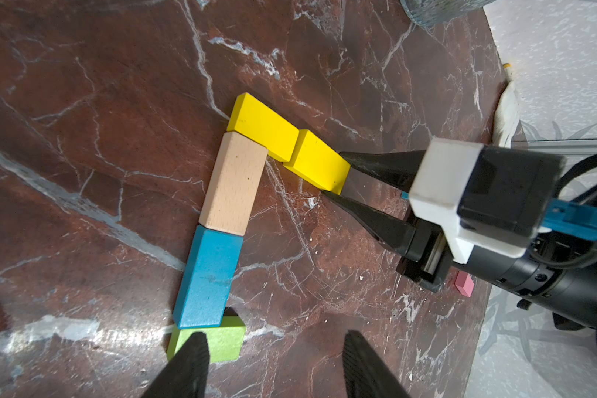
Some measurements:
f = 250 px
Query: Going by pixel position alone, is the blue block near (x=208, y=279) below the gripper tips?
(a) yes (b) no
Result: b
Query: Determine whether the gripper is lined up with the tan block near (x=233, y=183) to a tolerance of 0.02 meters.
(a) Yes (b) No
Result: b
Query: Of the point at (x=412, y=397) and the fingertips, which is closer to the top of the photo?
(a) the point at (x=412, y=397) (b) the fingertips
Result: b
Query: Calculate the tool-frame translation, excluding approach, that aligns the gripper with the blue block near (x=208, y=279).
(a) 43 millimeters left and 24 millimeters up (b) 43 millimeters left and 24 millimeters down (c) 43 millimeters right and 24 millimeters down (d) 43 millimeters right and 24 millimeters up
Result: b
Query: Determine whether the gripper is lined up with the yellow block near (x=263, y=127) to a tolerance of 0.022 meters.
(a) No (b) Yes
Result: a
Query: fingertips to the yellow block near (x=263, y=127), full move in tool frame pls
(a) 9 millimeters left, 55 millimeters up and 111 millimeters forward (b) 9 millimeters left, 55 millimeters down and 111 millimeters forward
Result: a
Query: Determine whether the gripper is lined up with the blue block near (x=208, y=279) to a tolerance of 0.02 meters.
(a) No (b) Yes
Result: a
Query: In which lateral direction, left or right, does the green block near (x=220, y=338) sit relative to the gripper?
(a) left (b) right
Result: a
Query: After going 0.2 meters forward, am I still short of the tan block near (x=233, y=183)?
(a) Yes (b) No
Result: b
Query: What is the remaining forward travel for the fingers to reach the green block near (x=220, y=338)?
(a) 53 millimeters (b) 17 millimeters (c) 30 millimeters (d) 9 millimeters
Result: a
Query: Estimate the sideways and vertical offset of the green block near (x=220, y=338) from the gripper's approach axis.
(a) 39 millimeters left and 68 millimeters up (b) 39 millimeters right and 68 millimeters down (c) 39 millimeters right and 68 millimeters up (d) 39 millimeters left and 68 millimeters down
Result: d
